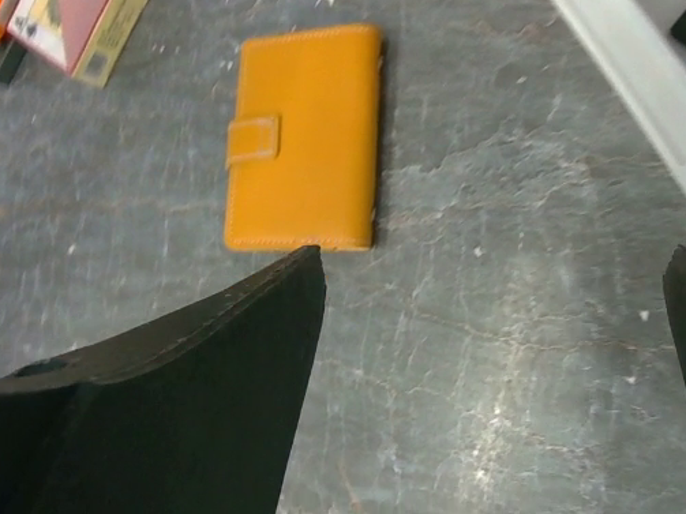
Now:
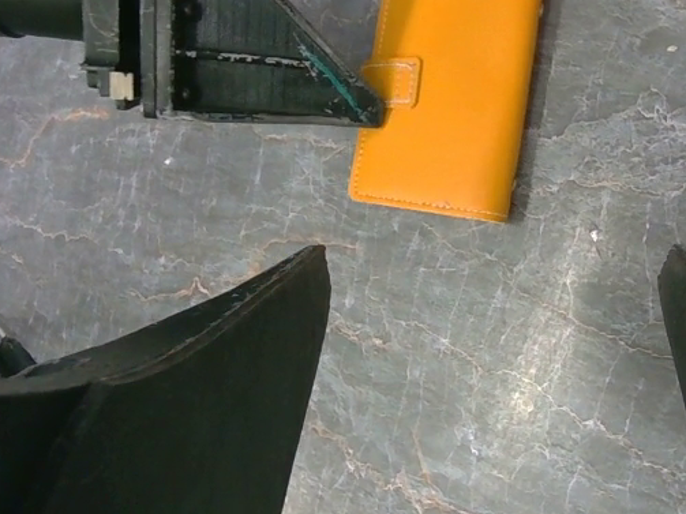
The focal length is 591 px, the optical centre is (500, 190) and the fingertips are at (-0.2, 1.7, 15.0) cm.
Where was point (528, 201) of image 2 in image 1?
[419, 230]
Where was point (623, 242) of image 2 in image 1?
[503, 252]
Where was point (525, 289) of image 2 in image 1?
[425, 310]
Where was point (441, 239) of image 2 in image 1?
[344, 278]
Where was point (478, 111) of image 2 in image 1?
[334, 154]
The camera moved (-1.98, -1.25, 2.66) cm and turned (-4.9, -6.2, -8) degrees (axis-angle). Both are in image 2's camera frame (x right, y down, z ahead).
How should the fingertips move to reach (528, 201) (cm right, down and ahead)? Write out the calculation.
In image 1: (419, 230)
Lens distortion: small
Corrected for the turn = (419, 230) rotated by (4.9, 6.2, 8) degrees = (482, 172)
Shift in x = 482 − 528 = -46 px
Pixels from centre = 482 − 500 = -18 px
Depth = (focal length × move right − pixels from centre × move ahead) / shift = (591 × (-1.98) − (-18) × 2.66) / (-46) = (-1170.18 − (-47.88)) / (-46) = -1122.3 / (-46) = 24.4 cm
Right of the camera = (x − centre x) × depth / focal length = (528 − 500) × 24.4 / 591 = 1.2 cm
Down from the camera = (y − centre y) × depth / focal length = (201 − 190) × 24.4 / 591 = 0.5 cm
Offset = (right, down, depth) − fingertips = (1.2, 0.5, 24.4) − (-0.2, 1.7, 15.0) = (1.4, -1.2, 9.4) cm
Would closing now pinch that exact spot? no
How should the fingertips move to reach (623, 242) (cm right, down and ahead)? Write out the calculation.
In image 1: (503, 252)
Lens distortion: small
Corrected for the turn = (503, 252) rotated by (4.9, 6.2, 8) degrees = (562, 206)
Shift in x = 562 − 623 = -61 px
Pixels from centre = 562 − 500 = 62 px
Depth = (focal length × move right − pixels from centre × move ahead) / shift = (591 × (-1.98) − 62 × 2.66) / (-61) = (-1170.18 − 164.92) / (-61) = -1335.1 / (-61) = 21.9 cm
Right of the camera = (x − centre x) × depth / focal length = (623 − 500) × 21.9 / 591 = 4.6 cm
Down from the camera = (y − centre y) × depth / focal length = (242 − 190) × 21.9 / 591 = 1.9 cm
Offset = (right, down, depth) − fingertips = (4.6, 1.9, 21.9) − (-0.2, 1.7, 15.0) = (4.8, 0.2, 6.9) cm
Would closing now pinch that exact spot? no
